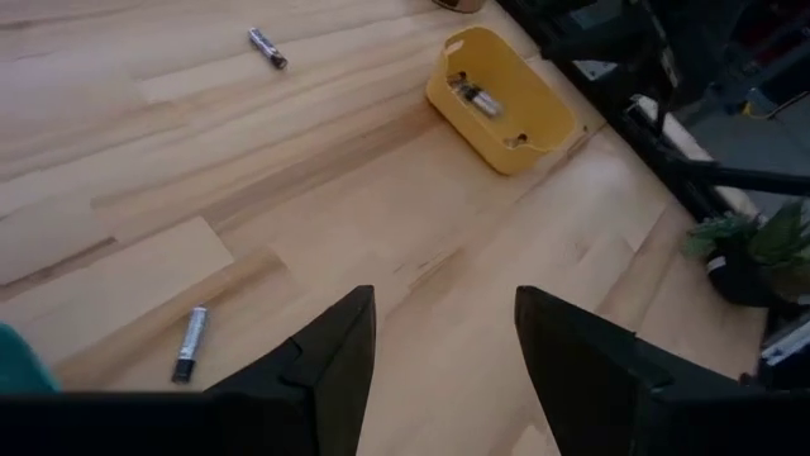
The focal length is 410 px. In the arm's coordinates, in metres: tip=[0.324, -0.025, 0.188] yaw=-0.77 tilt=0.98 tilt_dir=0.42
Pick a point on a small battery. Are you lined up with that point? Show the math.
Small battery: at (184, 366)
Where the gripper would land if lowered vertically: (278, 400)
Error right in the picture: about -0.057 m
Error up in the picture: about 0.013 m
Picture right, in the arm's axes = (cos(yaw), sin(yaw)) = (cos(-0.77), sin(-0.77)) = (0.718, -0.696)
Picture up, in the arm's axes = (-sin(yaw), cos(yaw)) = (0.696, 0.718)
Move = error right * picture right + error up * picture up = -0.057 * (0.718, -0.696) + 0.013 * (0.696, 0.718) = (-0.032, 0.049) m
Goal = tip + move = (0.324, -0.025) + (-0.032, 0.049) = (0.292, 0.024) m
Length of the move = sqrt((-0.032)^2 + 0.049^2) = 0.059 m
Lined up (within 0.02 m)? 0.059 >= 0.02, so no
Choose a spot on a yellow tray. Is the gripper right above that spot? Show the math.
Yellow tray: at (476, 55)
Where the gripper would land if lowered vertically: (278, 400)
Error right in the picture: about 0.150 m
Error up in the picture: about 0.367 m
Picture right, in the arm's axes = (cos(yaw), sin(yaw)) = (cos(-0.77), sin(-0.77)) = (0.718, -0.696)
Picture up, in the arm's axes = (-sin(yaw), cos(yaw)) = (0.696, 0.718)
Move = error right * picture right + error up * picture up = 0.150 * (0.718, -0.696) + 0.367 * (0.696, 0.718) = (0.363, 0.159) m
Goal = tip + move = (0.324, -0.025) + (0.363, 0.159) = (0.687, 0.134) m
Length of the move = sqrt(0.363^2 + 0.159^2) = 0.396 m
Lined up (within 0.02 m)? 0.396 >= 0.02, so no
